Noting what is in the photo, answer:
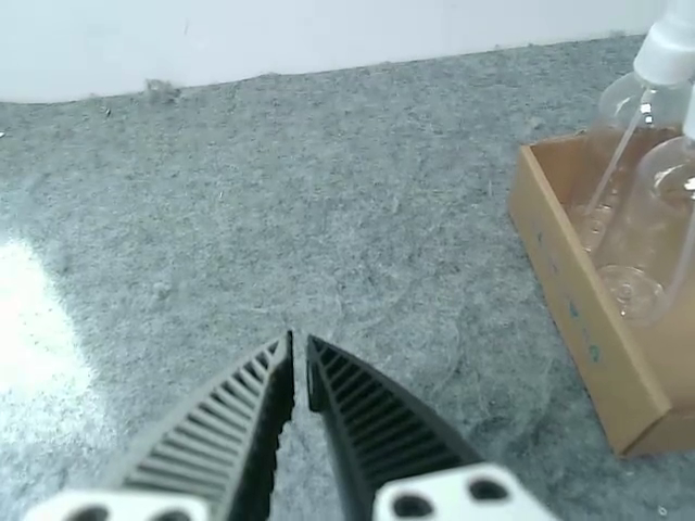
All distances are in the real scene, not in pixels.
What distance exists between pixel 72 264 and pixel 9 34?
0.269 meters

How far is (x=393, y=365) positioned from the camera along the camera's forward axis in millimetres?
277

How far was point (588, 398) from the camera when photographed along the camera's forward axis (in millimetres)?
254

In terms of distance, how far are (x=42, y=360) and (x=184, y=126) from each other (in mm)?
230

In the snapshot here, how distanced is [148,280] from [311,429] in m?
0.160

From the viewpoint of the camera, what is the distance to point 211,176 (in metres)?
0.396

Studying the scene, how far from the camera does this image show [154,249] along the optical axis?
0.356m

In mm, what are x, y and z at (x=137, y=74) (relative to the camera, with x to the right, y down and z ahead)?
(-210, -191, 491)

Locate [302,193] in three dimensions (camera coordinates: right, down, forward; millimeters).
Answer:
(-34, -54, 371)

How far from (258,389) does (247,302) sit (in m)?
0.220

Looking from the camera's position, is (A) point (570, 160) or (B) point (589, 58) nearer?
(A) point (570, 160)

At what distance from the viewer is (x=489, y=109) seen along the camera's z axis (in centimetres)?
41.3

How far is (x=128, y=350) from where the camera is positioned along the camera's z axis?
1.010 ft

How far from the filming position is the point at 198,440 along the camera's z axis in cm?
9.0

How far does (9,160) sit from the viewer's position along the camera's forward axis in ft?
1.464

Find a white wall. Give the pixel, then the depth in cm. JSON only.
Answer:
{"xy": [325, 34], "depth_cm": 47.7}

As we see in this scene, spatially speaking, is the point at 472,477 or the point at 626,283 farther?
the point at 626,283

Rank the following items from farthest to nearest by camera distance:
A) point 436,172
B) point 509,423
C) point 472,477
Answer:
1. point 436,172
2. point 509,423
3. point 472,477

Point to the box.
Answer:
[576, 326]
